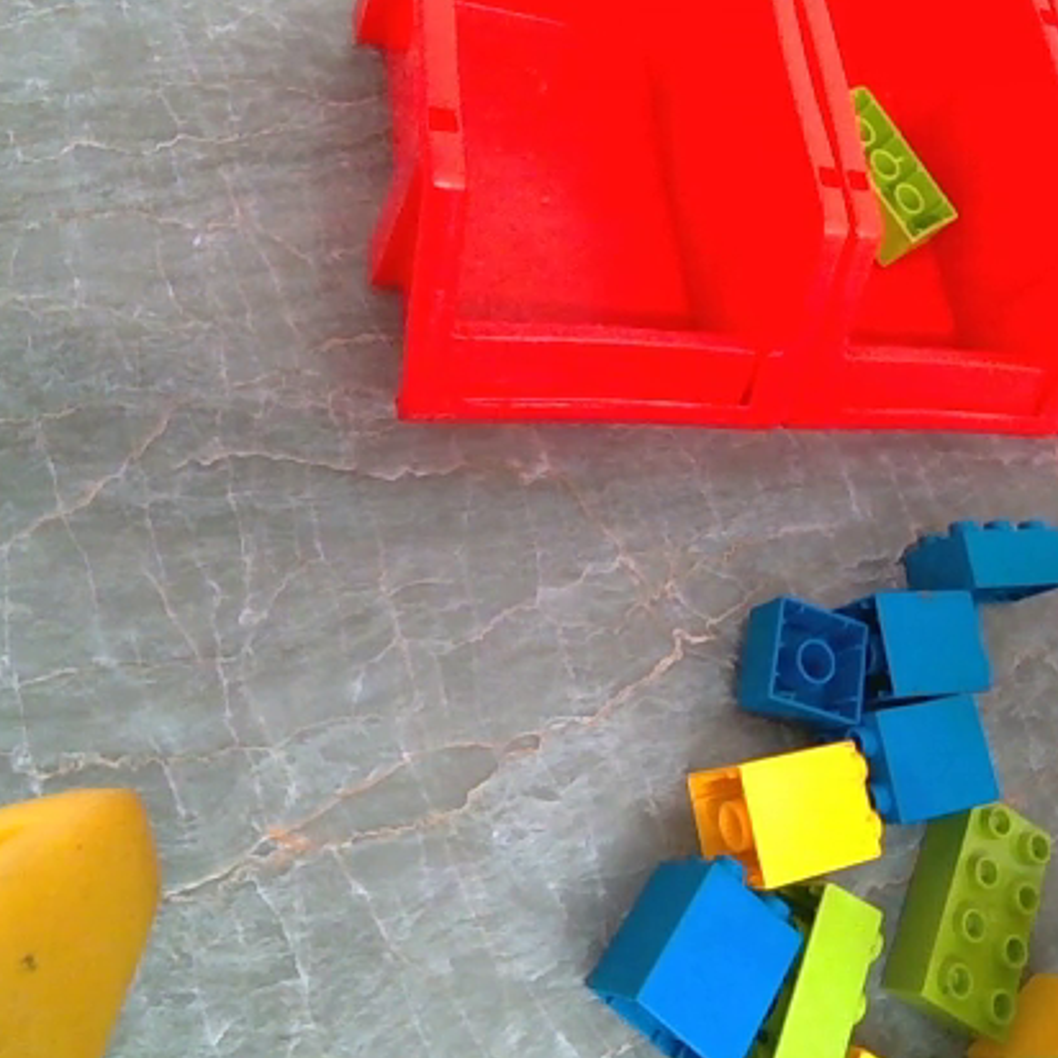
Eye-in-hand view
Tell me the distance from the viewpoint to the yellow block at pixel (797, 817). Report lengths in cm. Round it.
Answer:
Roughly 27 cm
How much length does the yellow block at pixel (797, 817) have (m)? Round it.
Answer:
Roughly 0.05 m
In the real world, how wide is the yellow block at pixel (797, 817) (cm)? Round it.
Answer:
Roughly 3 cm
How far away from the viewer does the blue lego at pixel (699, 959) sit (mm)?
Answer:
Roughly 244 mm
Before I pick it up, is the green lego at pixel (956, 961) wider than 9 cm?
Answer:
Nope
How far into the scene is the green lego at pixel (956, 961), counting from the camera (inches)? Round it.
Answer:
Roughly 11 in
